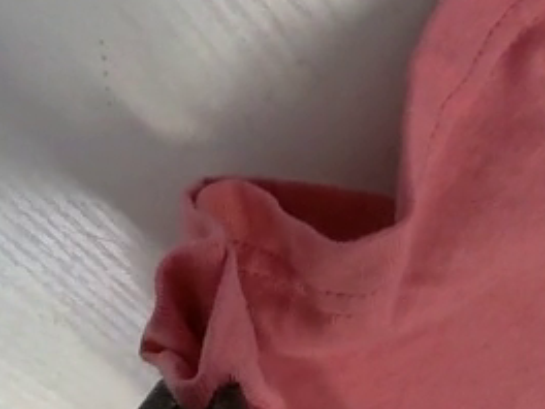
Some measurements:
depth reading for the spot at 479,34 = 16.6 centimetres
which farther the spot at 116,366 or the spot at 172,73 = the spot at 116,366
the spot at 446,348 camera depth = 20.7 centimetres
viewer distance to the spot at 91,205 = 16.7 centimetres
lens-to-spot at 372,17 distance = 16.3 centimetres
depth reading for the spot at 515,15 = 16.6 centimetres
